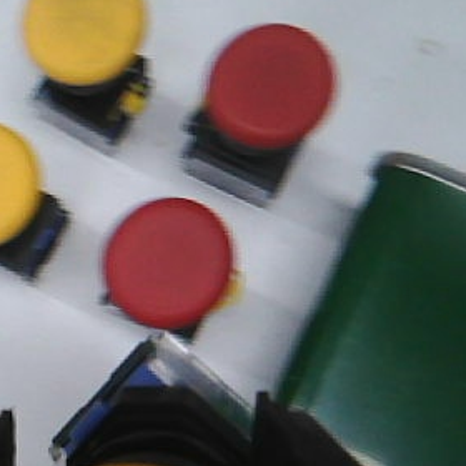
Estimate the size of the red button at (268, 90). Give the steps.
Physical span: about 3.7 cm
Edge pixels: (242, 143), (299, 29)
Apparent span = sqrt((299 - 242)^2 + (143 - 29)^2) = 127 px
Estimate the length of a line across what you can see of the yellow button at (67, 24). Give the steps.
Physical span: about 3.5 cm
Edge pixels: (24, 24), (143, 24)
Apparent span = 143 - 24 = 119 px
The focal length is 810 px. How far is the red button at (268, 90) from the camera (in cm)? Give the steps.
Distance = focal length * physical span / apparent span = 810 * 3.7 / 127 = 23.6 cm
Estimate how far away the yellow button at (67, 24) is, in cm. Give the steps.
Distance = focal length * physical span / apparent span = 810 * 3.5 / 119 = 23.8 cm
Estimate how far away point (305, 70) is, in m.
0.236
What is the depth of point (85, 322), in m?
0.303
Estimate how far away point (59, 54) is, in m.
0.240
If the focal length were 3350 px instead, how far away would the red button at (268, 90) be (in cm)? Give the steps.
Distance = focal length * physical span / apparent span = 3350 * 3.7 / 127 = 97.6 cm
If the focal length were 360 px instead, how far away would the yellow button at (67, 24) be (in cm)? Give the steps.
Distance = focal length * physical span / apparent span = 360 * 3.5 / 119 = 10.6 cm
